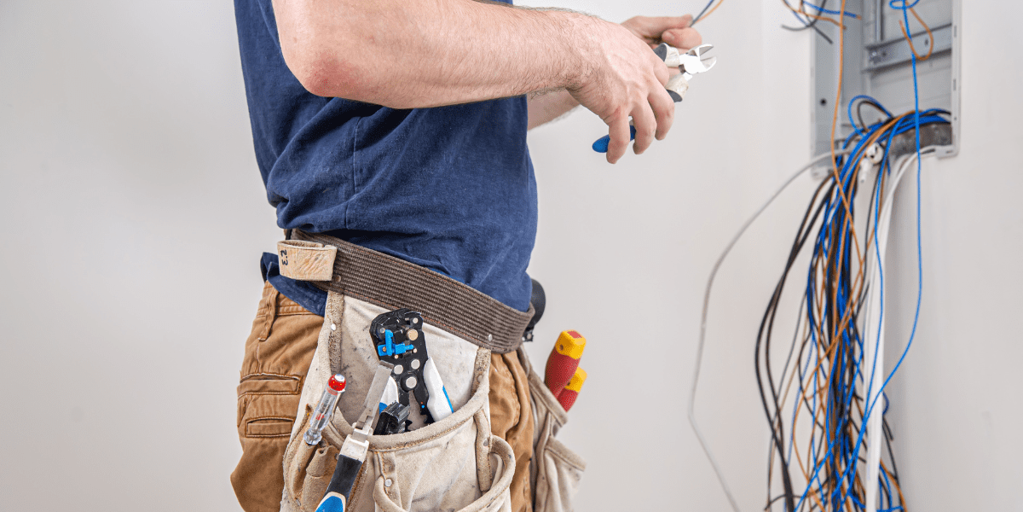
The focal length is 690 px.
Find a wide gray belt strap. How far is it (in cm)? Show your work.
Location: (404, 288)
Opposite edges: (280, 244), (523, 332)
Size in the image = sqrt((523 - 280)^2 + (332 - 244)^2) = 258 px
Physical size: about 31.0 cm
Depth = focal length * physical size / size in the image = 690 * 31.0 / 258 = 82.9 cm
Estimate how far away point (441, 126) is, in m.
0.826
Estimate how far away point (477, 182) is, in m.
0.849
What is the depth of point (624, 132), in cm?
83.8
